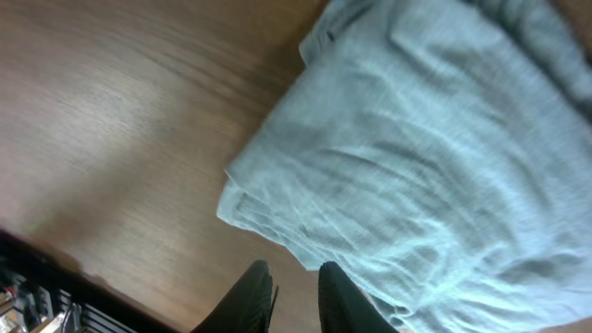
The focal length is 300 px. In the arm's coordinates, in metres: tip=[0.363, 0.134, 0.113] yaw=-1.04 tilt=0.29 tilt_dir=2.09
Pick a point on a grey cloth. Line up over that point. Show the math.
Grey cloth: at (410, 175)
Spot straight below the gripper: (341, 158)
Offset right in the image ≈ 0.040 m
Offset up in the image ≈ -0.006 m
Image right, in the arm's axes = (cos(yaw), sin(yaw)) = (cos(-1.04), sin(-1.04)) = (0.506, -0.862)
Image up, in the arm's axes = (-sin(yaw), cos(yaw)) = (0.862, 0.506)
Move = offset right × image right + offset up × image up = 0.040 × (0.506, -0.862) + (-0.006) × (0.862, 0.506) = (0.015, -0.038) m
New position = tip + move = (0.363, 0.134) + (0.015, -0.038) = (0.378, 0.096) m
Distance to move = √(0.015² + (-0.038)²) = 0.041 m
Lined up already (within 0.02 m)? 0.041 ≥ 0.02, so no
